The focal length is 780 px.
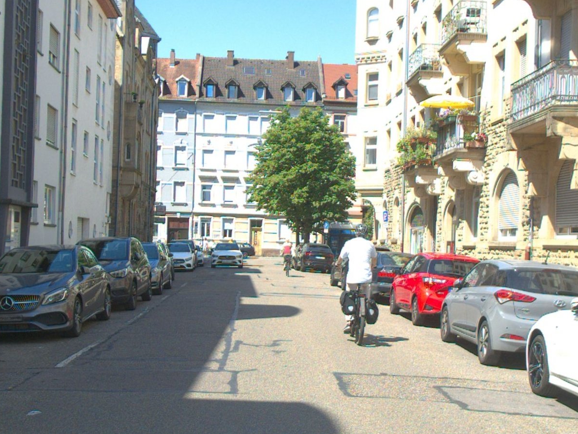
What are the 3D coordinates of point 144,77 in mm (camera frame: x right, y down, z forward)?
(-10354, -9512, 56242)

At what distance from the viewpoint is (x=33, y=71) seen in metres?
25.3

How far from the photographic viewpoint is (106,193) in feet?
133

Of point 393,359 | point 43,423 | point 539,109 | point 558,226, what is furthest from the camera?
point 558,226

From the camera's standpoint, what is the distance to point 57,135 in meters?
29.8

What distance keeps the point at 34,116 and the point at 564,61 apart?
1619 centimetres

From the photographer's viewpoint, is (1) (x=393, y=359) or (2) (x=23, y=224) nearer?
(1) (x=393, y=359)

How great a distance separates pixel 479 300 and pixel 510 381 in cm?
220

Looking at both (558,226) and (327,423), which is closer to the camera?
(327,423)

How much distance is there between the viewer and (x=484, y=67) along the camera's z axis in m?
26.2

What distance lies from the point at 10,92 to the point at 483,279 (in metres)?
16.0

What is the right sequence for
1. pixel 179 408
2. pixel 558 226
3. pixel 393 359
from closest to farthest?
pixel 179 408, pixel 393 359, pixel 558 226

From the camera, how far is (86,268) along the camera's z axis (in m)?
13.2

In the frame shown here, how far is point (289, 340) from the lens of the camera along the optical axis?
40.4 ft

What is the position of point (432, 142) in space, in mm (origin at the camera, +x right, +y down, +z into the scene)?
(5674, -2791, 31112)

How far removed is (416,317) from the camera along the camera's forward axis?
1644cm

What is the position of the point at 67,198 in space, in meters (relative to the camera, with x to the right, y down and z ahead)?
(-9.06, -0.72, 31.89)

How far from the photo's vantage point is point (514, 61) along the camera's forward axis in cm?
2337

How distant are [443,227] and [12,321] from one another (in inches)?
860

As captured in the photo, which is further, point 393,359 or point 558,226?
point 558,226

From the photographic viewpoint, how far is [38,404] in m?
7.24

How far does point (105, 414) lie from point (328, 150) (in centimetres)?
4919

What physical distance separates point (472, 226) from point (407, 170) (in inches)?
224
